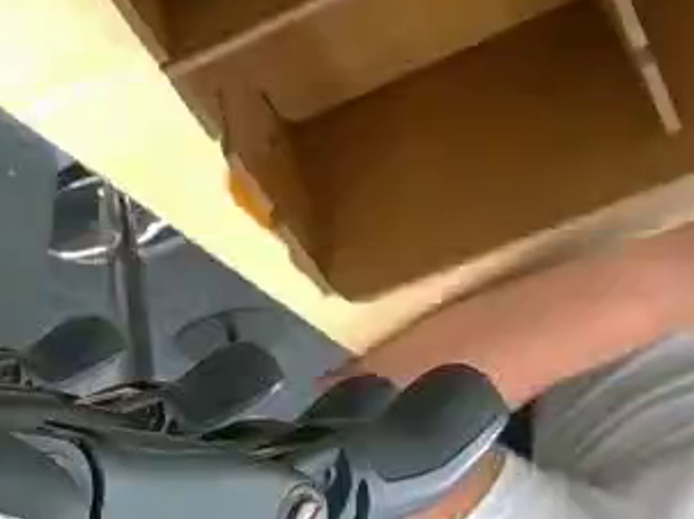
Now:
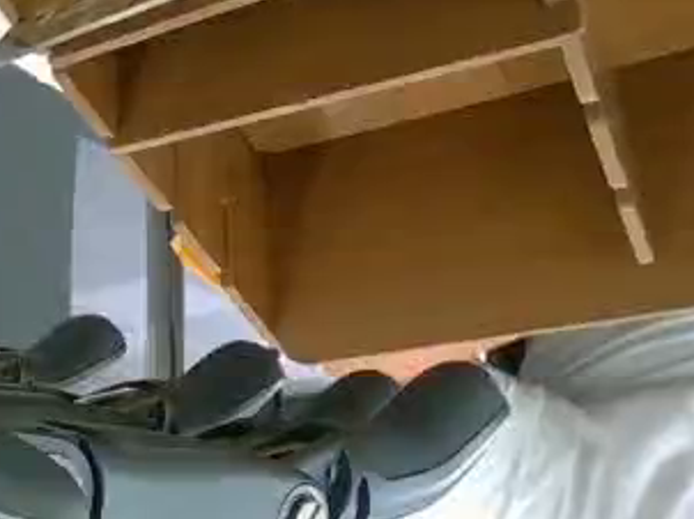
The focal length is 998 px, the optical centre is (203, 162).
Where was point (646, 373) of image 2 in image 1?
[660, 437]
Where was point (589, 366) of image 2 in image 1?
[602, 439]
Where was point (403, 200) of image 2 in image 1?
[432, 133]
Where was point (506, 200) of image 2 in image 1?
[531, 110]
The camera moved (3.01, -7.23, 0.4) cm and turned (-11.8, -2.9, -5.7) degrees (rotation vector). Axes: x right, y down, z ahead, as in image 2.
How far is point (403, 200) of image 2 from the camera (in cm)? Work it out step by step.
In image 1: (432, 133)
Lens distortion: small
Without the rotation = (432, 133) rotated by (11.8, 2.9, 5.7) degrees = (505, -52)
Disparity in y = -52 - 200 = -252 px
Pixels from centre = -52 - 162 = -214 px
Depth = (focal length · move down - pixels from centre · move ahead) / disparity = (998 · (-7.23) - (-214) · 0.4) / (-252) = (-7215.54 - (-85.6)) / (-252) = -7129.94 / (-252) = 28.3 cm
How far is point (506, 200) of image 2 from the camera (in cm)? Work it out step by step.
In image 1: (531, 110)
Lens distortion: small
Without the rotation = (531, 110) rotated by (11.8, 2.9, 5.7) degrees = (613, -66)
Disparity in y = -66 - 200 = -266 px
Pixels from centre = -66 - 162 = -228 px
Depth = (focal length · move down - pixels from centre · move ahead) / disparity = (998 · (-7.23) - (-228) · 0.4) / (-266) = (-7215.54 - (-91.2)) / (-266) = -7124.34 / (-266) = 26.8 cm
